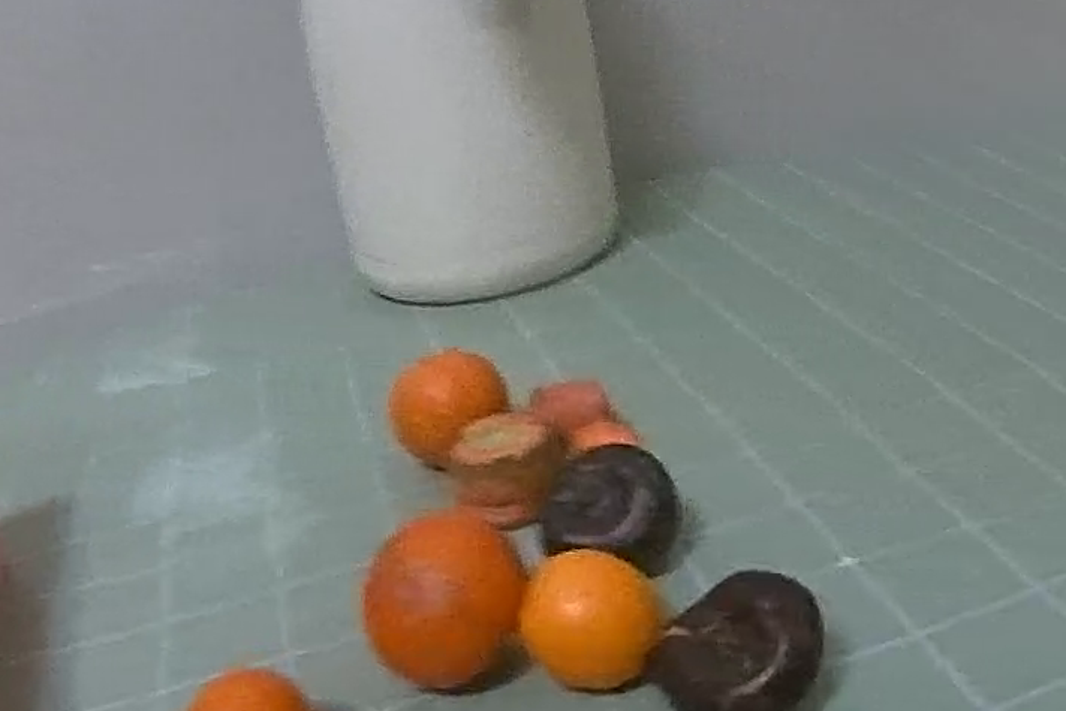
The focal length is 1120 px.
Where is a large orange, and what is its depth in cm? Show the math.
Position in the image: (442, 592)
Edges: (402, 677), (481, 519)
Size in the image = sqrt((481 - 402)**2 + (677 - 519)**2) = 177 px
Physical size ~ 4.1 cm
Depth = focal length * physical size / size in the image = 1120 * 4.1 / 177 = 25.9 cm
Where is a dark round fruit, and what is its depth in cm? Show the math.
Position in the image: (617, 503)
Edges: (550, 492), (679, 518)
Size in the image = sqrt((679 - 550)**2 + (518 - 492)**2) = 132 px
Physical size ~ 3.5 cm
Depth = focal length * physical size / size in the image = 1120 * 3.5 / 132 = 29.7 cm
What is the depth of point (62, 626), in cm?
31.5
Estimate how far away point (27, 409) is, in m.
0.475
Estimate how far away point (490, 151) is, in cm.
45.3
